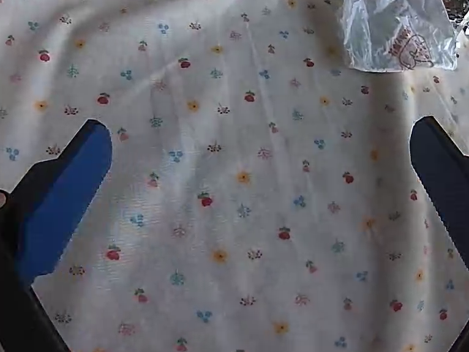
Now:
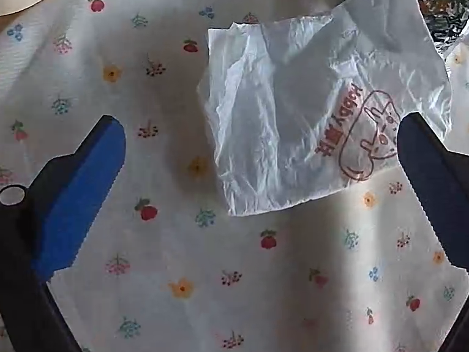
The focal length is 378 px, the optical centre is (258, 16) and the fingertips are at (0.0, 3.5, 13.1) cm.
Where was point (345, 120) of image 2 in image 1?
[402, 41]
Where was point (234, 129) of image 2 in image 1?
[352, 33]
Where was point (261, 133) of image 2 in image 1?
[364, 37]
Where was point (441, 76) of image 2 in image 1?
[450, 32]
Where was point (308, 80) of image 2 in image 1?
[385, 22]
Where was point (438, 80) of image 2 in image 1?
[448, 34]
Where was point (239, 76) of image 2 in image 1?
[354, 12]
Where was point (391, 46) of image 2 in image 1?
[426, 16]
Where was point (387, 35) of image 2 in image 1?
[424, 10]
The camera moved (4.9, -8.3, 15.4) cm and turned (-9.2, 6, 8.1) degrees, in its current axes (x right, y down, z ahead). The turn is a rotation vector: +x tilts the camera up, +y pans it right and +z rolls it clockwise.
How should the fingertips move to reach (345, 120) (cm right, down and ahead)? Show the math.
Same point in image 1: (402, 41)
Lens distortion: small
With the camera's turn undone = (402, 41) rotated by (9.2, -6, -8.1) degrees = (357, -37)
Disparity in y = -37 - 120 = -157 px
Pixels from centre = -37 - 16 = -53 px
Depth = (focal length × move down - pixels from centre × move ahead) / disparity = (378 × (-8.3) - (-53) × 15.4) / (-157) = (-3137.4 - (-816.2)) / (-157) = -2321.2 / (-157) = 14.8 cm
Right of the camera ≈ 3.6 cm
Down from the camera ≈ 4.3 cm
From the fingertips = (right, down, depth) - fingertips = (3.6, 4.3, 14.8) - (0.0, 3.5, 13.1) = (3.6, 0.8, 1.7) cm
Would closing now pinch that exact spot? maybe
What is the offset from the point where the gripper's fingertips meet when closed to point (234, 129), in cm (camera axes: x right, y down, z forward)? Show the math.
Same point in image 1: (352, 33)
Lens distortion: small
With the camera's turn undone = (352, 33) rotated by (9.2, -6, -8.1) degrees = (309, -38)
Disparity in y = -38 - 129 = -167 px
Pixels from centre = -38 - 16 = -54 px
Depth = (focal length × move down - pixels from centre × move ahead) / disparity = (378 × (-8.3) - (-54) × 15.4) / (-167) = (-3137.4 - (-831.6)) / (-167) = -2305.8 / (-167) = 13.8 cm
Right of the camera ≈ -0.9 cm
Down from the camera ≈ 4.3 cm
From the fingertips = (right, down, depth) - fingertips = (-0.9, 4.3, 13.8) - (0.0, 3.5, 13.1) = (-0.9, 0.8, 0.7) cm
Would closing now pinch that exact spot? maybe
